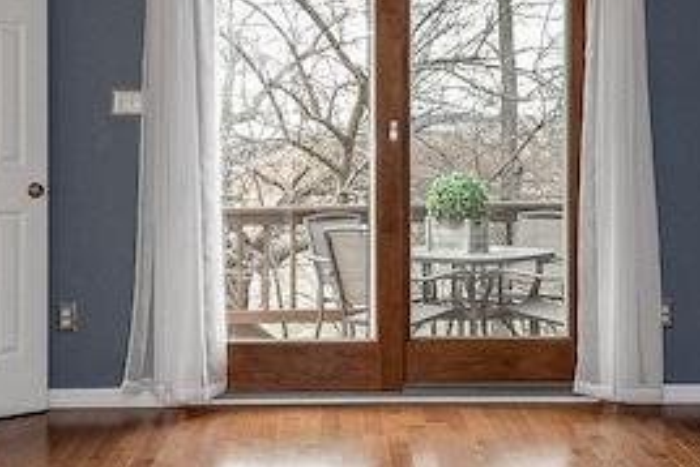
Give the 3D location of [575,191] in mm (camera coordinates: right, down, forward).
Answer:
(996, -186, 5871)

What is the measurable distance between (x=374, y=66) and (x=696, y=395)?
2006 mm

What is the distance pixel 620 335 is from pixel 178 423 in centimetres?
188

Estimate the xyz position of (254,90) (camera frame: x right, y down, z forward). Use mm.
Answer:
(-422, -636, 5859)

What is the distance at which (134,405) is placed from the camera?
5757 millimetres

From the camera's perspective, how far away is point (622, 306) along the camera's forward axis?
564cm

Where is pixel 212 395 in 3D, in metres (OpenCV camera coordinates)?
(-0.58, 0.69, 5.69)

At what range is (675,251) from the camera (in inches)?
229

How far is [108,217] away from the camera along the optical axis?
5.77 meters

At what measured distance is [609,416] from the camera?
5539mm

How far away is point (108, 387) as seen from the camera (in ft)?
19.0

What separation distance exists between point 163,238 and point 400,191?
3.48 feet

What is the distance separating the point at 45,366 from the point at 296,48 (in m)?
1.75

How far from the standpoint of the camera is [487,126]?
5868 millimetres

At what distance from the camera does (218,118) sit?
572cm

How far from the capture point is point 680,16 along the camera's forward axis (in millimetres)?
5767

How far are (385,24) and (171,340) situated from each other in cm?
165

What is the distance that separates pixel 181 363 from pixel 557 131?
1.93 metres
